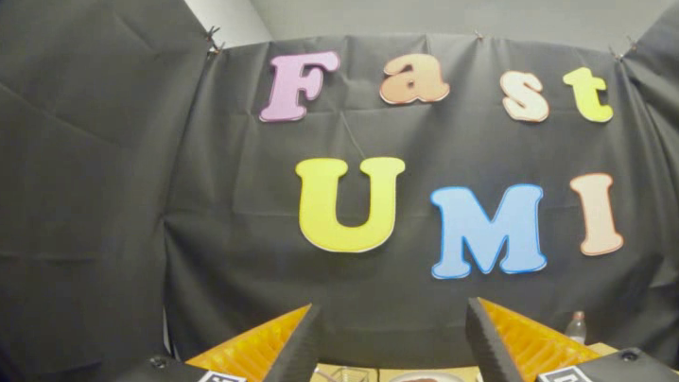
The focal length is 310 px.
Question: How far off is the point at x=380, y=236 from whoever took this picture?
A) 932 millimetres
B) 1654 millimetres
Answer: A) 932 millimetres

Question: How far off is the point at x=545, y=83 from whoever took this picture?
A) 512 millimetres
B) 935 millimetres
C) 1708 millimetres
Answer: B) 935 millimetres

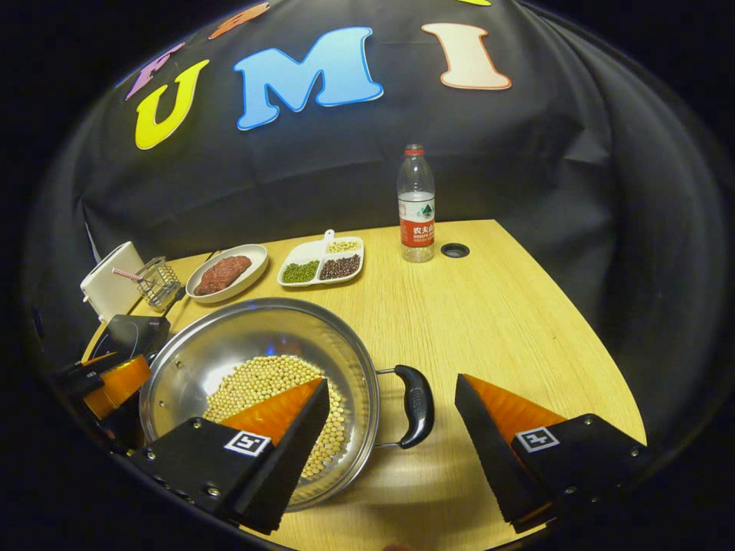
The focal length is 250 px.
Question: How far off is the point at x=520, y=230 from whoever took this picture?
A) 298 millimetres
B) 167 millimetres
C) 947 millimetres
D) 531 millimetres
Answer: D) 531 millimetres

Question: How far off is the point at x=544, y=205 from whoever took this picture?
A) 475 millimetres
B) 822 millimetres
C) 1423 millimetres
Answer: A) 475 millimetres

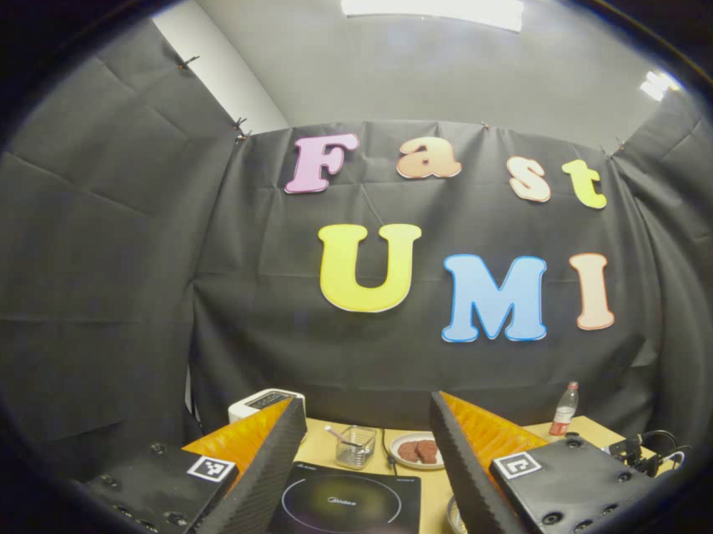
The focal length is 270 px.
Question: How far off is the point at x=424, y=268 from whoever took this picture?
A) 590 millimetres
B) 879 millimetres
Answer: B) 879 millimetres

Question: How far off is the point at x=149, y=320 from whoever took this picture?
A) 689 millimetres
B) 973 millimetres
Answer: A) 689 millimetres

